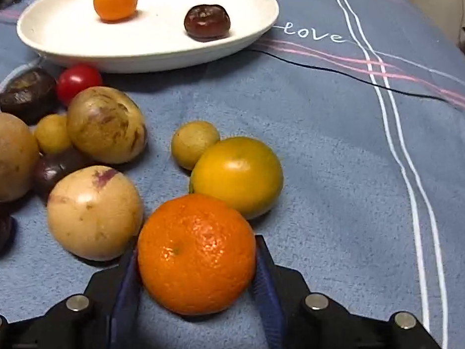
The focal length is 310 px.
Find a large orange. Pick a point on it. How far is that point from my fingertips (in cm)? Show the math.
Where the fingertips would meet: pixel (201, 251), depth: about 12.9 cm
Large orange: pixel (196, 253), depth: about 9.3 cm
Forward = object depth - fingertip depth = 9.3 - 12.9 = -3.6 cm
Right of the fingertips: about -0.2 cm
Down from the fingertips: about -1.0 cm
Straight-line distance = sqrt(forward^2 + right^2 + down^2) = sqrt((-3.6)^2 + (-0.2)^2 + (-1.0)^2) = 3.7 cm
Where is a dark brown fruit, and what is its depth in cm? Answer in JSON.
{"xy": [206, 22], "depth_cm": 24.1}
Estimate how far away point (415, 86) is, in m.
0.224
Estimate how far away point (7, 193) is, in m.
0.126
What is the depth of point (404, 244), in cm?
12.9
